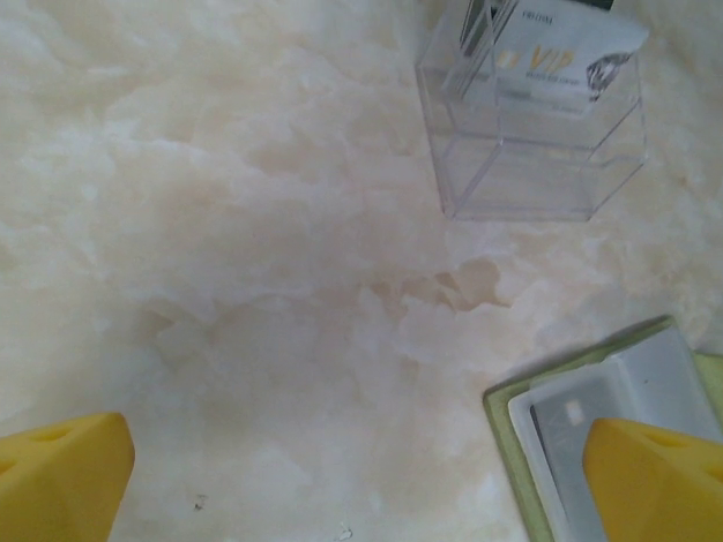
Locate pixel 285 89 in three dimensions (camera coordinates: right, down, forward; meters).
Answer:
(-0.037, -0.088, 0.219)

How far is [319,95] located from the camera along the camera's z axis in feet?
0.741

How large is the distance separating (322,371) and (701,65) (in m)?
0.432

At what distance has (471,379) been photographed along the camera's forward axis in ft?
0.709

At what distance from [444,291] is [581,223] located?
0.376ft

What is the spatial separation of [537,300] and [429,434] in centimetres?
9.8

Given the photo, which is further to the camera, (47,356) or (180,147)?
(180,147)

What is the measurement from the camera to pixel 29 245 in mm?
158

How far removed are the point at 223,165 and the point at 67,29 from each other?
83mm

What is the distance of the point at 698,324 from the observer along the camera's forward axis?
296 millimetres

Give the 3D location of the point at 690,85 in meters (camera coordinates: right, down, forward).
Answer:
(0.271, -0.153, 0.376)

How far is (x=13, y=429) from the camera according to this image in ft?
0.467

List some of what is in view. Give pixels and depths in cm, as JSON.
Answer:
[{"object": "card holder", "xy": [526, 178], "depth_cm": 26.6}]

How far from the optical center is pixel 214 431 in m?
0.166

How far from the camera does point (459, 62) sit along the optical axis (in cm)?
23.0

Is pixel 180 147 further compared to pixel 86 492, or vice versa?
pixel 180 147

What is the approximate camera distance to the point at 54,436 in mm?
79

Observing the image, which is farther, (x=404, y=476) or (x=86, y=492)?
(x=404, y=476)
